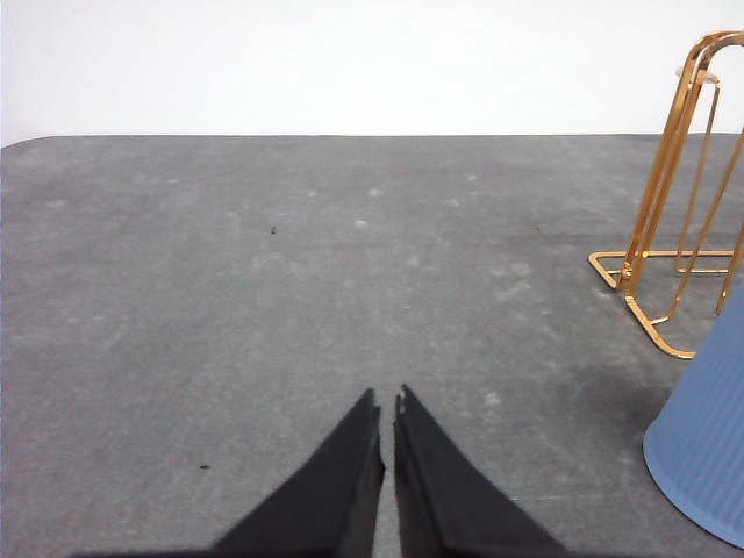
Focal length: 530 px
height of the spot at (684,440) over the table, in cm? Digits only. 2.7
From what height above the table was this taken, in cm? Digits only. 20.9
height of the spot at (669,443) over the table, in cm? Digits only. 2.0
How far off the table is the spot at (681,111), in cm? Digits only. 13.1
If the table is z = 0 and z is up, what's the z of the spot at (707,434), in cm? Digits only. 3.8
